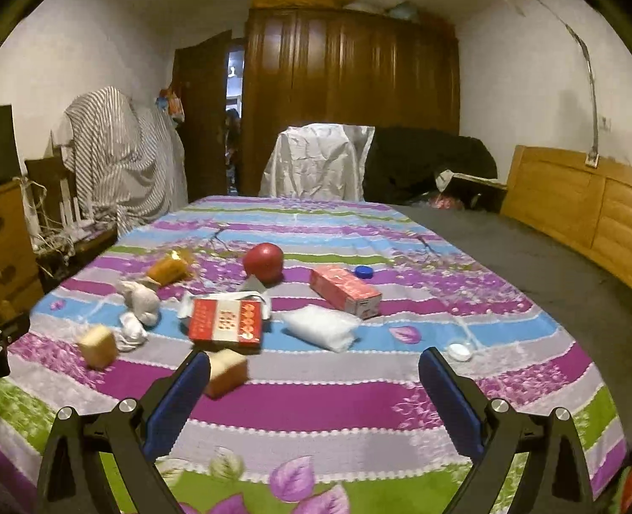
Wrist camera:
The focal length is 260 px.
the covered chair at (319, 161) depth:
1.6 meters
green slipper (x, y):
not in the image
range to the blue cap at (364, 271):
0.5 meters
